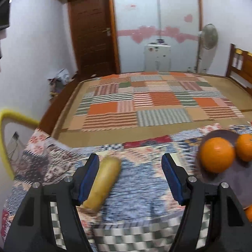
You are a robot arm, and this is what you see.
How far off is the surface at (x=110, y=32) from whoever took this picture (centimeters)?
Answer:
~183.1 centimeters
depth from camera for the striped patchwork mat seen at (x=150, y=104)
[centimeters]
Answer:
~68.9 centimeters
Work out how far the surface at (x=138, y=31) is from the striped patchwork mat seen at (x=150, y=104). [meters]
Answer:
~1.554 meters
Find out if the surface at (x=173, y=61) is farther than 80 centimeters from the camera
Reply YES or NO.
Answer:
YES
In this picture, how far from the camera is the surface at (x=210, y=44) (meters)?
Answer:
~1.079 meters
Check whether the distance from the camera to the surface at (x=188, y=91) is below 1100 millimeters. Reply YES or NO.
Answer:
YES
